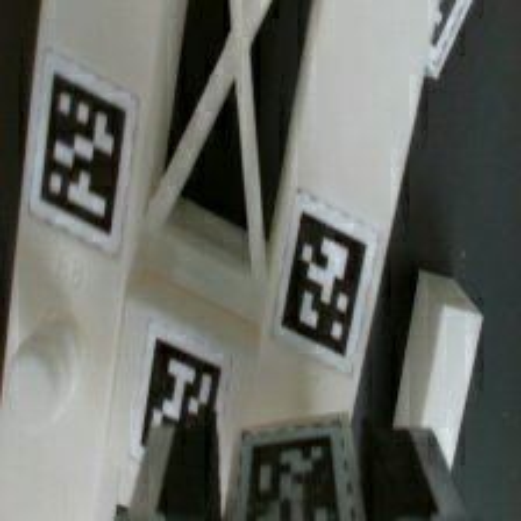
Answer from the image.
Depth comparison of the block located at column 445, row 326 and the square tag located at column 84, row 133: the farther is the block.
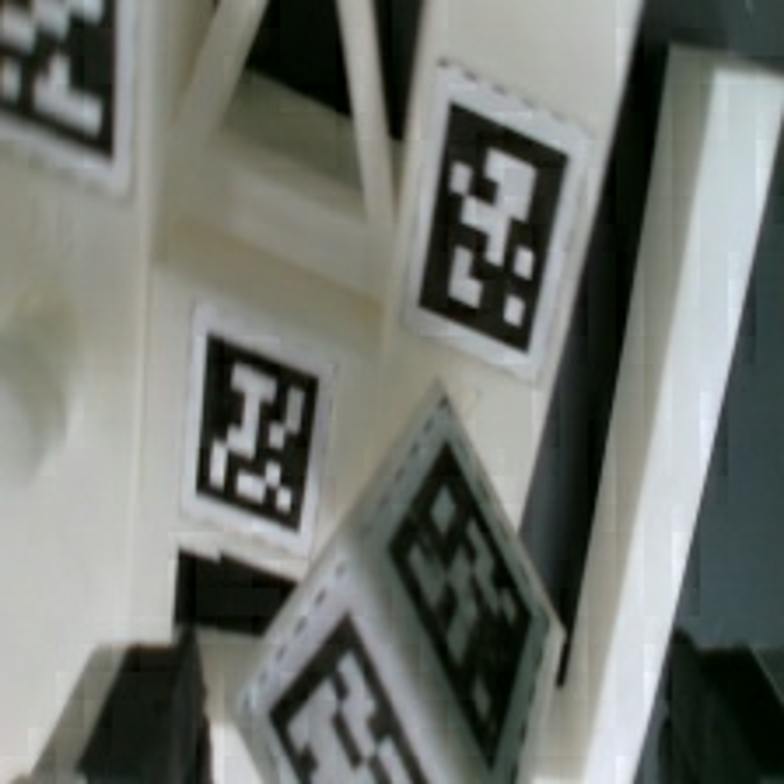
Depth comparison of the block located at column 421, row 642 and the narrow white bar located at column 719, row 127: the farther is the narrow white bar.
